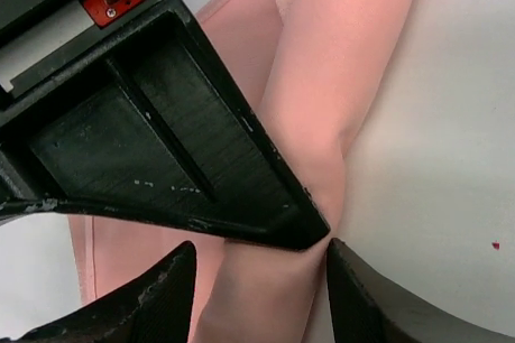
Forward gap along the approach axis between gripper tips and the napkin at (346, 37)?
5 centimeters
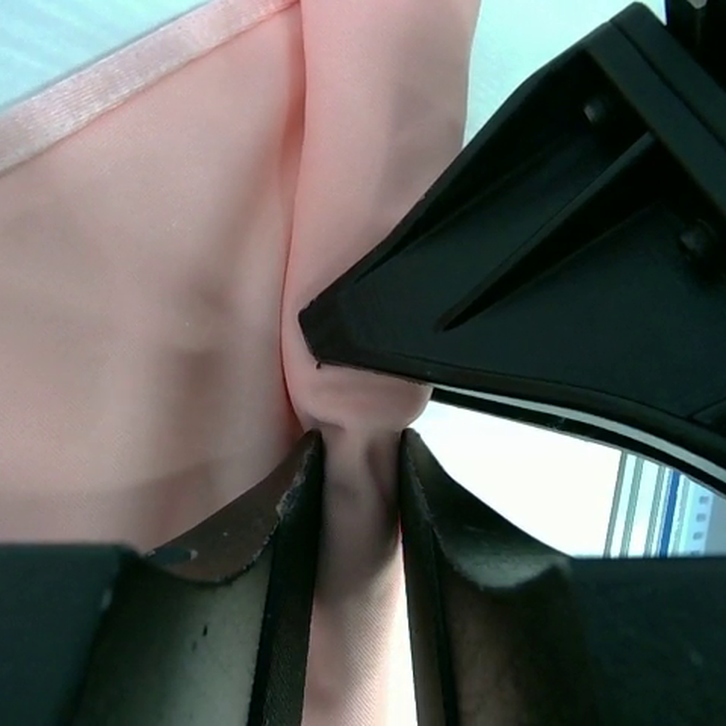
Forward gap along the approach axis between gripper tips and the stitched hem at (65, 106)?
2 centimeters
